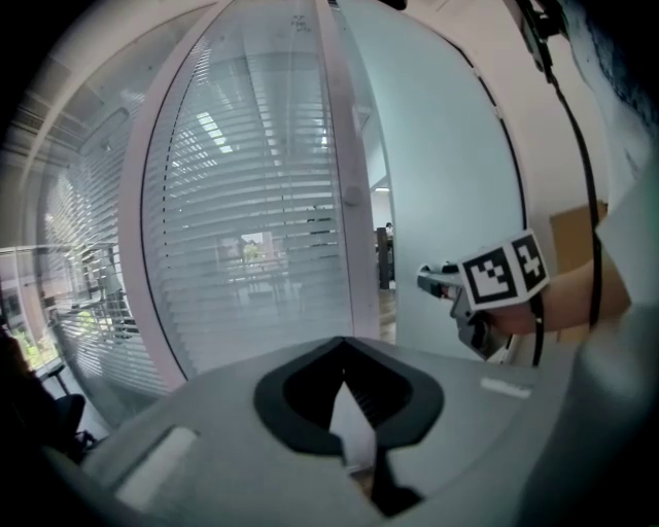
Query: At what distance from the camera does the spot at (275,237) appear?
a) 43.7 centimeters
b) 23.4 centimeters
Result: b)
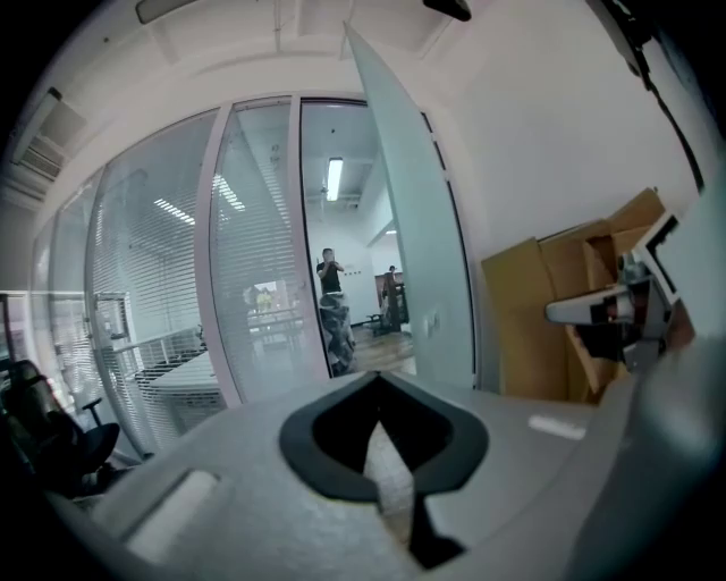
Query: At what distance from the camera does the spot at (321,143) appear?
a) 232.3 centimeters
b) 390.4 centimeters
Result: a)
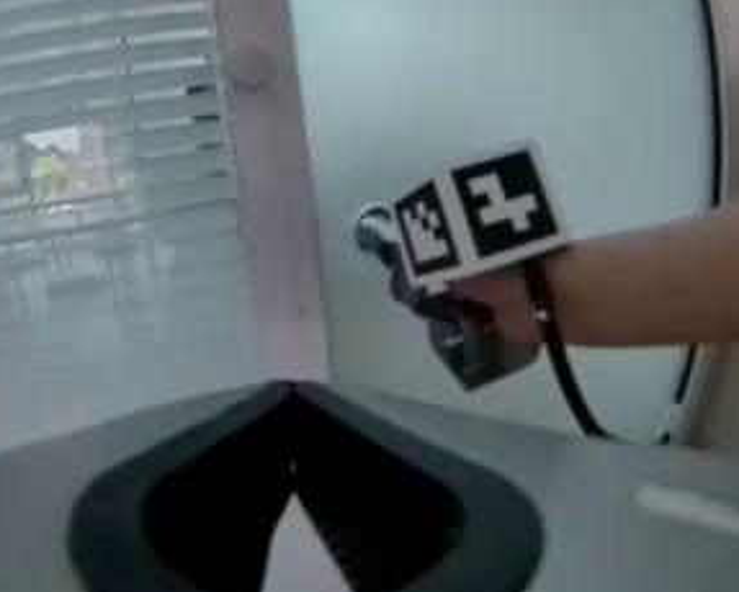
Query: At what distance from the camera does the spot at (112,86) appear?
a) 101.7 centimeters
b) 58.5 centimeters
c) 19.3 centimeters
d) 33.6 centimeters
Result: c)
